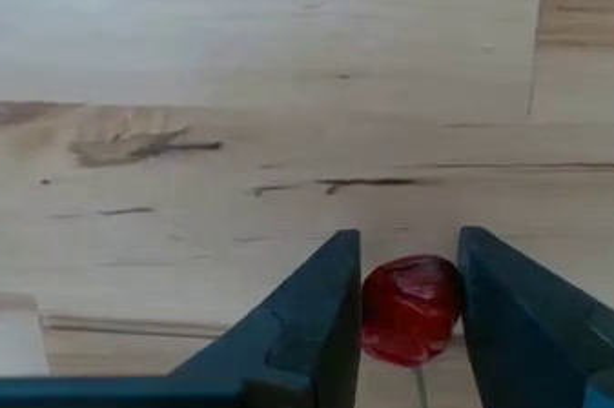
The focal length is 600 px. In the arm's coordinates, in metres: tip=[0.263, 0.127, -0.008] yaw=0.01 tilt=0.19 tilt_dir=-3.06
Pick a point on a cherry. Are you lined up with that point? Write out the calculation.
Cherry: at (409, 306)
Going straight down, the gripper lands at: (422, 254)
Gap right in the picture ≈ -0.001 m
Gap up in the picture ≈ -0.004 m
Picture right, in the arm's axes = (cos(yaw), sin(yaw)) = (cos(0.01), sin(0.01)) = (1.000, 0.010)
Picture up, in the arm's axes = (-sin(yaw), cos(yaw)) = (-0.010, 1.000)
Move = gap right × picture right + gap up × picture up = -0.001 × (1.000, 0.010) + (-0.004) × (-0.010, 1.000) = (-0.001, -0.004) m
Goal = tip + move = (0.263, 0.127) + (-0.001, -0.004) = (0.262, 0.123) m
Distance to move = √((-0.001)² + (-0.004)²) = 0.004 m
Lined up (within 0.02 m)? 0.004 < 0.02, so yes
